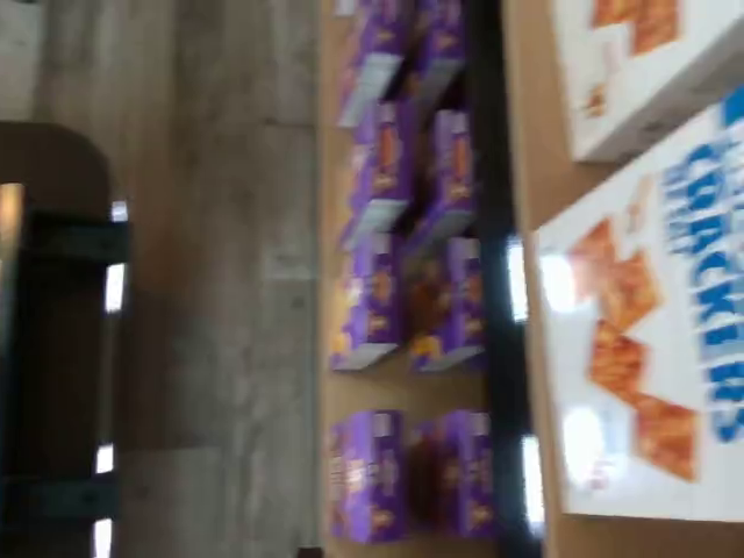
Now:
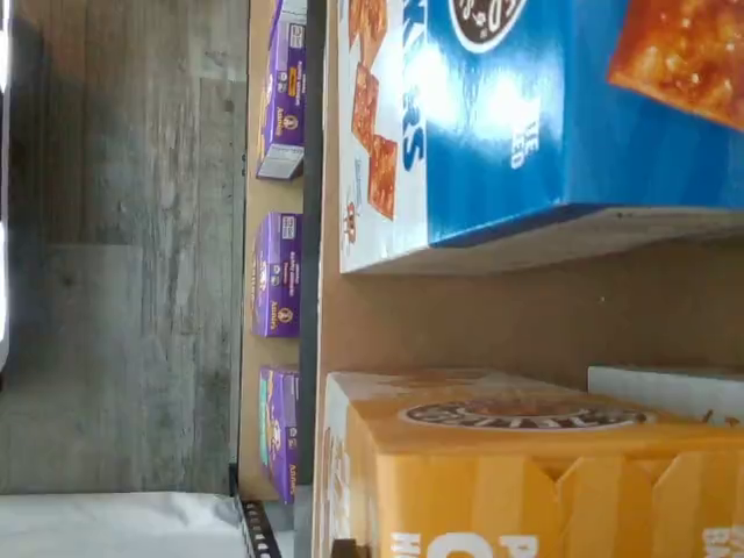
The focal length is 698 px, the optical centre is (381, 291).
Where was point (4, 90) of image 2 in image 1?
[115, 311]
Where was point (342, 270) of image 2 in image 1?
[570, 510]
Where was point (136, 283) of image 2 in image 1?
[210, 485]
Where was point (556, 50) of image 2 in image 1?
out of view
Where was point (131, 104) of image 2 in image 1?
[207, 308]
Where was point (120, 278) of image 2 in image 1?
[194, 482]
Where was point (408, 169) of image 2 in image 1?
[726, 441]
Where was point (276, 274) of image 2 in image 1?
[372, 475]
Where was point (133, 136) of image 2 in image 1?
[208, 338]
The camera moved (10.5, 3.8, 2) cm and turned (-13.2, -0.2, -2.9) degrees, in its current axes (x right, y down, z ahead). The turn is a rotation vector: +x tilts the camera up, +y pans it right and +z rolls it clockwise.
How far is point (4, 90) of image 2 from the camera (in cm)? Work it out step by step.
Same point in image 1: (115, 311)
Lens distortion: small
Corrected for the turn = (115, 311) rotated by (13.2, 0.2, 2.9) degrees = (115, 134)
Disparity in x = 115 − 4 = 111 px
Pixels from centre = 115 − 381 = -266 px
Depth = (focal length × move right − pixels from centre × move ahead) ÷ disparity = (698 × 10.5 − (-266) × 2) ÷ 111 = (7329 − (-532)) ÷ 111 = 7861 ÷ 111 = 70.8 cm
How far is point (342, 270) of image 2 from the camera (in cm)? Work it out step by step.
Same point in image 1: (570, 510)
Lens distortion: small
Corrected for the turn = (570, 510) rotated by (13.2, 0.2, 2.9) degrees = (557, 351)
Disparity in x = 557 − 342 = 215 px
Pixels from centre = 557 − 381 = 176 px
Depth = (focal length × move right − pixels from centre × move ahead) ÷ disparity = (698 × 10.5 − 176 × 2) ÷ 215 = (7329 − 352) ÷ 215 = 6977 ÷ 215 = 32.5 cm
